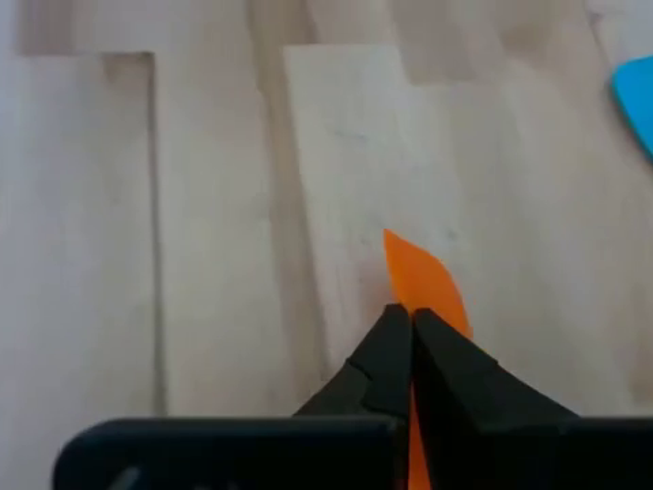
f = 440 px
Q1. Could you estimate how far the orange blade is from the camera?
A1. 122 mm.

